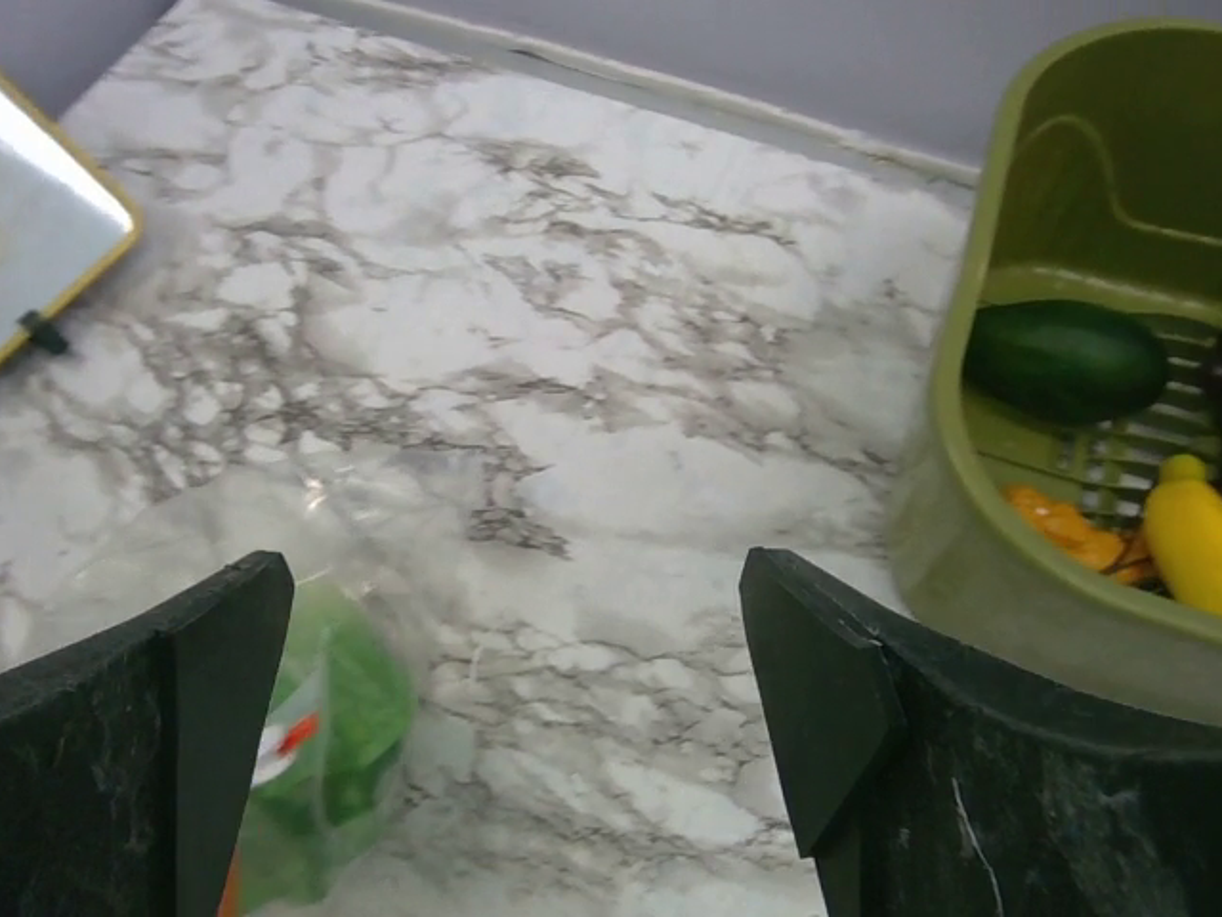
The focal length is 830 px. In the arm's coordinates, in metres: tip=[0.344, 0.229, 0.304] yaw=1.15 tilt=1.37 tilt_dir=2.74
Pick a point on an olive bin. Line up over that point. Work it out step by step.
Olive bin: pixel (991, 554)
Spot straight below the gripper: (589, 779)
Error right in the picture ≈ 0.151 m
Error up in the picture ≈ 0.052 m
Picture right, in the arm's axes = (cos(yaw), sin(yaw)) = (cos(1.15), sin(1.15)) = (0.408, 0.913)
Picture up, in the arm's axes = (-sin(yaw), cos(yaw)) = (-0.913, 0.408)
Move = error right × picture right + error up × picture up = 0.151 × (0.408, 0.913) + 0.052 × (-0.913, 0.408) = (0.014, 0.159) m
Goal = tip + move = (0.344, 0.229) + (0.014, 0.159) = (0.358, 0.388) m
Distance to move = √(0.014² + 0.159²) = 0.160 m
Lined up to begin with (within 0.02 m)? 0.160 ≥ 0.02, so no
